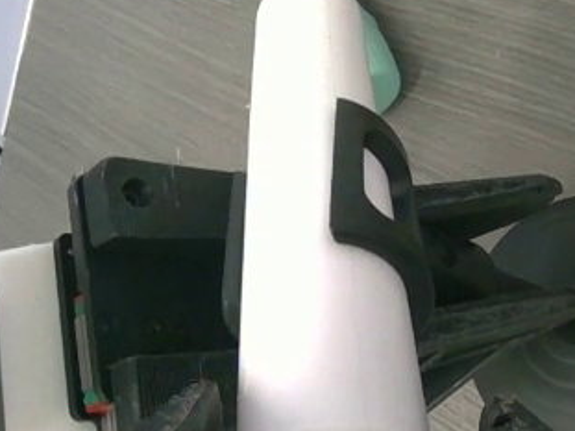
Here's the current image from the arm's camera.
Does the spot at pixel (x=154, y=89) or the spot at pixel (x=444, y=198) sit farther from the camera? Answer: spot at pixel (x=154, y=89)
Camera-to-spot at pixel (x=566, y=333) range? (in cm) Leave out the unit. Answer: 31.9
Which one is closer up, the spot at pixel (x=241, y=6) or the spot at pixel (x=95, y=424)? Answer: spot at pixel (x=95, y=424)
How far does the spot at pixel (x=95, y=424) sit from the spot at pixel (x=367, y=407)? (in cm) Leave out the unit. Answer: 10.2
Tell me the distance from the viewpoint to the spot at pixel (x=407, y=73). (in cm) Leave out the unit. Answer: 41.1
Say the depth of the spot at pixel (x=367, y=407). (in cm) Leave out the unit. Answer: 12.9
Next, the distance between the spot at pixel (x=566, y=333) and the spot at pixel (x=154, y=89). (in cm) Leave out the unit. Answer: 34.0
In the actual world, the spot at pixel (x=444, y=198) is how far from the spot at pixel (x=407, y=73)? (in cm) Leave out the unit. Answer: 21.3
